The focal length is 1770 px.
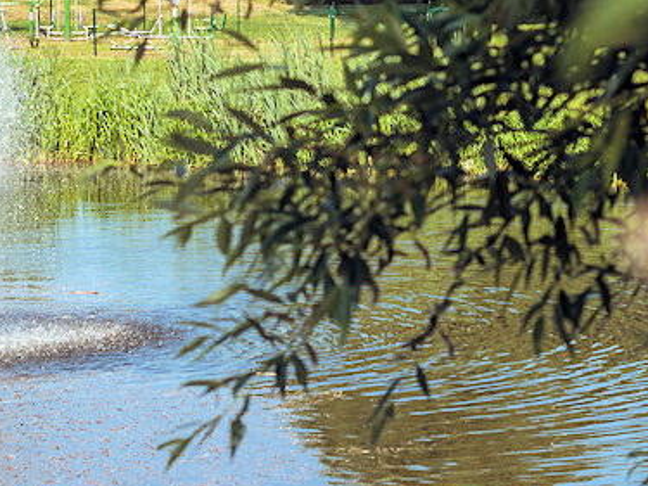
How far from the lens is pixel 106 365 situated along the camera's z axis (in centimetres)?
1156

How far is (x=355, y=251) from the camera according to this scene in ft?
11.9

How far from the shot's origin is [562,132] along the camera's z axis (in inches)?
166

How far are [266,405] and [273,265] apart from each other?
6.57 m

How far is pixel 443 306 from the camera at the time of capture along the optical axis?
396 cm

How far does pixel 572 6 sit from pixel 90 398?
23.8ft

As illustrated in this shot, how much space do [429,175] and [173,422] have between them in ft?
20.6

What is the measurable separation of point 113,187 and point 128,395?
14098mm

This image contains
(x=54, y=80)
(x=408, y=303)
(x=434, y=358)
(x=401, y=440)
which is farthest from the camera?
(x=54, y=80)

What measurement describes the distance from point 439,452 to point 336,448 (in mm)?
540

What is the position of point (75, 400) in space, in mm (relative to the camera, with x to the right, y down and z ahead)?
(-1485, 940, 10534)

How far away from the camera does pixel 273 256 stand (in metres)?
3.80

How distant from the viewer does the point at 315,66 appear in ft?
79.3

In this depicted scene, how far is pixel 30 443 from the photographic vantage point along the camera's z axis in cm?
941

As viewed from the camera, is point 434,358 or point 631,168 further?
point 434,358

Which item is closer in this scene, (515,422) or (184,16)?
(184,16)

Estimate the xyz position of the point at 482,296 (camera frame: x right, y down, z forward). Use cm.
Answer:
(129, 43, 1449)

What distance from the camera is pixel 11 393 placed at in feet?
35.4

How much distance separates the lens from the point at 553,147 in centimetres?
458

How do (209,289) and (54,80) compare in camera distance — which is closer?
(209,289)

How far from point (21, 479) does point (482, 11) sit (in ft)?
18.0

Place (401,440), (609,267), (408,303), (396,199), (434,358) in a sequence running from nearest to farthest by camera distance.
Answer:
(396,199) → (609,267) → (401,440) → (434,358) → (408,303)

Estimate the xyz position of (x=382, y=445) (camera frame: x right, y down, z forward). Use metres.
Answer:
(0.30, 1.05, 9.27)
